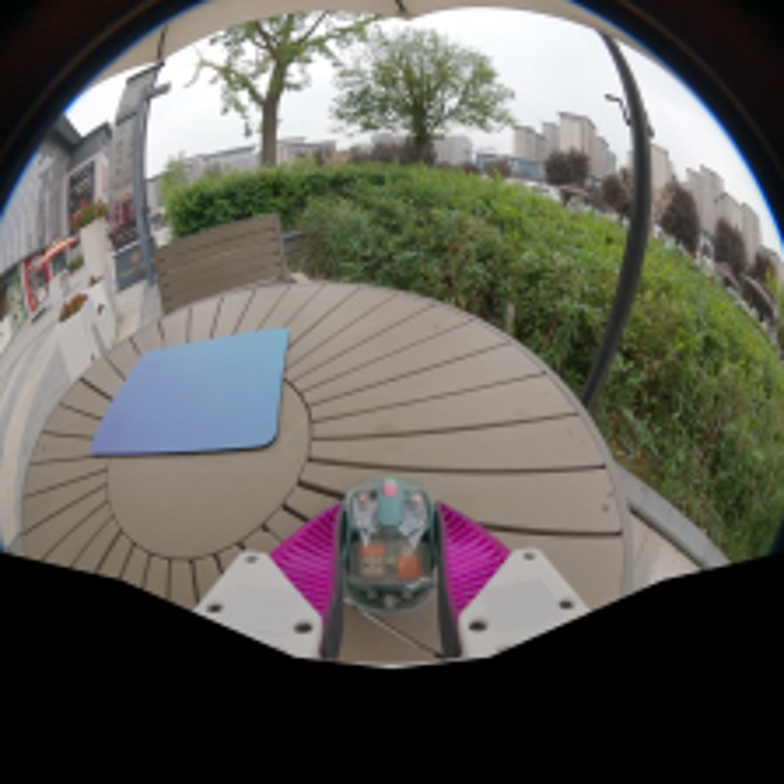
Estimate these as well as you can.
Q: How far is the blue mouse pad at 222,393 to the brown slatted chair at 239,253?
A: 83.7 centimeters
